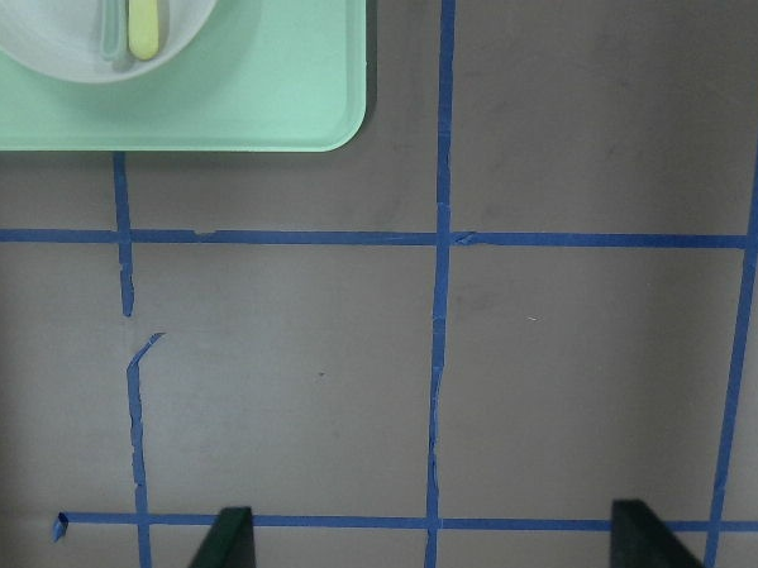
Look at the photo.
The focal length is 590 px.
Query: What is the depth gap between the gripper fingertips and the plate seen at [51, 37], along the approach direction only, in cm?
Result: 28.1 cm
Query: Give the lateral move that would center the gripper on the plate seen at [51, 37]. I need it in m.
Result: 0.254 m to the left
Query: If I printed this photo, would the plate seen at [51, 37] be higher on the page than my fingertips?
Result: yes
